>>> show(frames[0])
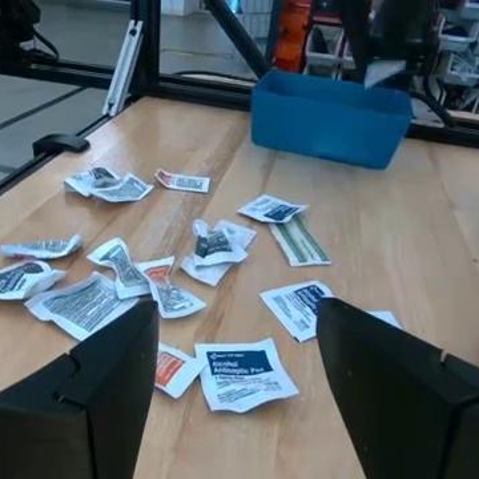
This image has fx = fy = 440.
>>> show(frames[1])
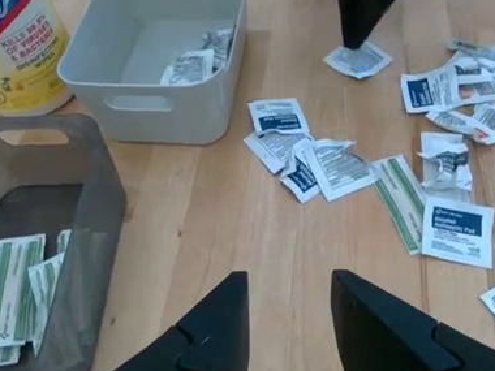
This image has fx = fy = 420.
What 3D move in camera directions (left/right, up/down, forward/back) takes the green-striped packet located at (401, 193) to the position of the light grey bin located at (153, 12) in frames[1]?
left by 233 mm; up by 211 mm; forward by 132 mm
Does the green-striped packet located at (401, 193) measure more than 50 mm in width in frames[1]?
no
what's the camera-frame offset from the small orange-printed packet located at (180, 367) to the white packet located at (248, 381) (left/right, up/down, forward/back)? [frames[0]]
right by 38 mm; down by 6 mm; back by 5 mm
